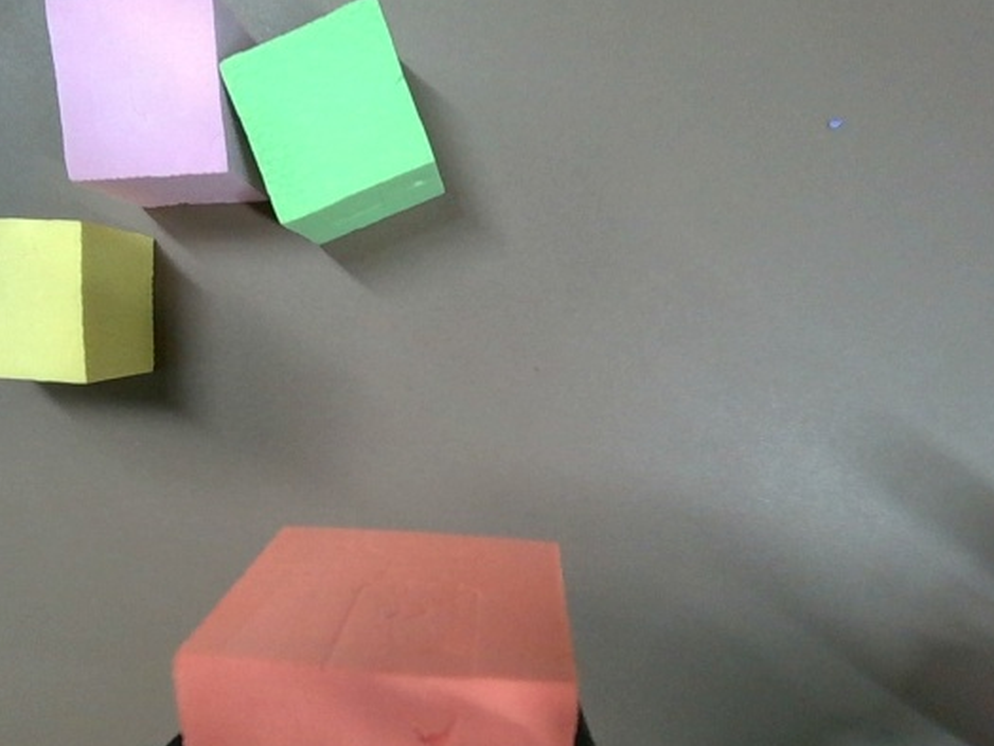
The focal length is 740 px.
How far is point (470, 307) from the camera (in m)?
0.327
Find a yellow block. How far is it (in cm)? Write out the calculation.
Pixel: (29, 300)
Opposite edges: (31, 378), (36, 219)
Size in pixels = √((36 − 31)² + (378 − 219)²) = 159 px
Actual size ≈ 5.9 cm
Depth = focal length × actual size / size in pixels = 740 × 5.9 / 159 = 27.5 cm
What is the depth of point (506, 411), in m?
0.335
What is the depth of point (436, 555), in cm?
15.4
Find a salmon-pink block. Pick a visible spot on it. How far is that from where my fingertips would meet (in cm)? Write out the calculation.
Where the fingertips would meet: pixel (399, 732), depth ≈ 16.4 cm
Salmon-pink block: pixel (377, 688), depth ≈ 10.9 cm
Forward = object depth − fingertip depth = 10.9 − 16.4 = -5.5 cm
Right of the fingertips ≈ 0.0 cm
Down from the fingertips ≈ -2.7 cm
Straight-line distance = √(forward² + right² + down²) = √((-5.5)² + 0.0² + (-2.7)²) = 6.1 cm
